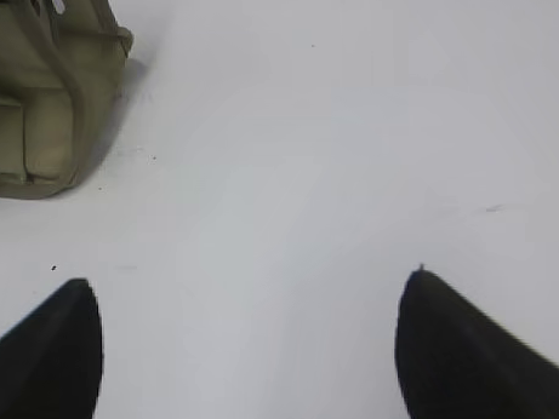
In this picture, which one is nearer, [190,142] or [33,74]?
[33,74]

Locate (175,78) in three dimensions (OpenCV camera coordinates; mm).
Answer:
(-84, -107, 478)

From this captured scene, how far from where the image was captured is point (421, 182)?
0.415 m

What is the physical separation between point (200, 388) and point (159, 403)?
24 mm

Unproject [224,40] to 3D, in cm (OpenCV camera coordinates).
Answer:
(-4.6, -14.3, 50.0)

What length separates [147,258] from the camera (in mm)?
385

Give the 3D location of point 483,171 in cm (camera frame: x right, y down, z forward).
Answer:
(14.1, -2.7, 41.9)

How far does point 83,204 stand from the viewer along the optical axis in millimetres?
410

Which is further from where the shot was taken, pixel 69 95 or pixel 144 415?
pixel 69 95

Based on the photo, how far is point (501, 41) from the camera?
1.603ft

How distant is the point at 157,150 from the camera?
436 mm

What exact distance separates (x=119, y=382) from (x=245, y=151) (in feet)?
0.596

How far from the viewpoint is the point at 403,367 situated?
12.0cm

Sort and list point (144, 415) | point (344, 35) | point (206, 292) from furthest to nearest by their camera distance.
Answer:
point (344, 35) → point (206, 292) → point (144, 415)

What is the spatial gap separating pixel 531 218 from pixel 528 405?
348 millimetres

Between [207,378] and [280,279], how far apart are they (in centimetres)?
7.6

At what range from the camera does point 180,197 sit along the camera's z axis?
0.412 meters

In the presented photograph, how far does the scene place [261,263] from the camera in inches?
15.03

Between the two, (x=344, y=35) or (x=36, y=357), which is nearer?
(x=36, y=357)

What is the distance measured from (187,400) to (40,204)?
17.7 cm

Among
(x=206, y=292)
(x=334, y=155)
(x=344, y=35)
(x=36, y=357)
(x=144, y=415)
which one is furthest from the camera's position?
(x=344, y=35)

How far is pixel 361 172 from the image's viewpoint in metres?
0.421

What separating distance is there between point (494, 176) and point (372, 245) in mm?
102
